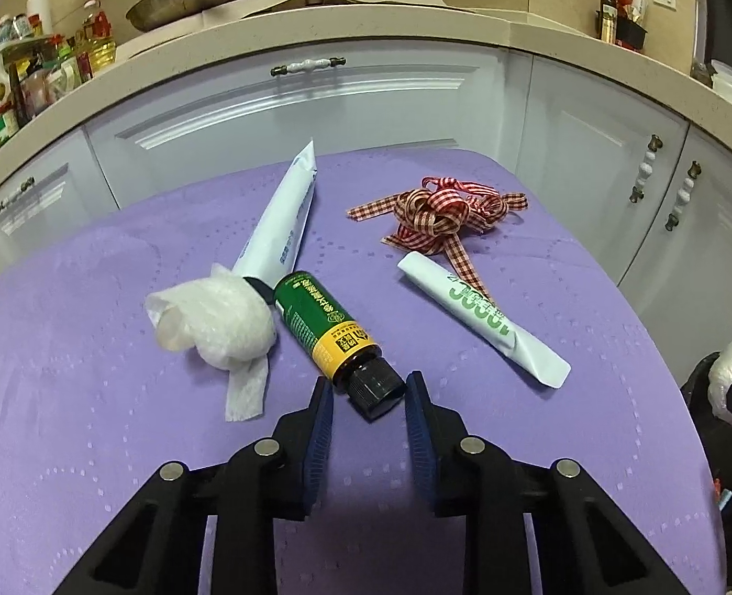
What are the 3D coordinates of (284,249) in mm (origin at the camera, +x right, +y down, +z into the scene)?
(-42, -25, 161)

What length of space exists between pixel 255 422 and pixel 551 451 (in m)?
0.122

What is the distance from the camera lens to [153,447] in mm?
111

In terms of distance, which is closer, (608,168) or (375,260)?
(375,260)

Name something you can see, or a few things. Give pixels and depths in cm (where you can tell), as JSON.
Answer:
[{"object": "small green-and-yellow-labelled brown bottle", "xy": [330, 337], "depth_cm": 12.2}, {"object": "purple embossed tablecloth", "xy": [102, 426]}]

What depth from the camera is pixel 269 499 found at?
64 mm

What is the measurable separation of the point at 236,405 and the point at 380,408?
6.2 cm

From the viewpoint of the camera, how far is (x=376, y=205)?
21.0 cm

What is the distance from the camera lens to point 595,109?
36.3 cm

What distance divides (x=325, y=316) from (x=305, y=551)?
0.093 metres

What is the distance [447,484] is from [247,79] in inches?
21.59

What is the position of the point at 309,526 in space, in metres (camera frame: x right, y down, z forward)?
(-0.021, 0.082, 0.093)

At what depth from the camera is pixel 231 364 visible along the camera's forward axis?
116 mm

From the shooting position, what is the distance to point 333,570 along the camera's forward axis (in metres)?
0.081

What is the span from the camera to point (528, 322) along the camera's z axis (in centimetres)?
14.5

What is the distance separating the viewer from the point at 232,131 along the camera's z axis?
450mm

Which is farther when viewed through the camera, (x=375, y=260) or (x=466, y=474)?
(x=375, y=260)

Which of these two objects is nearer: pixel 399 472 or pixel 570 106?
pixel 399 472
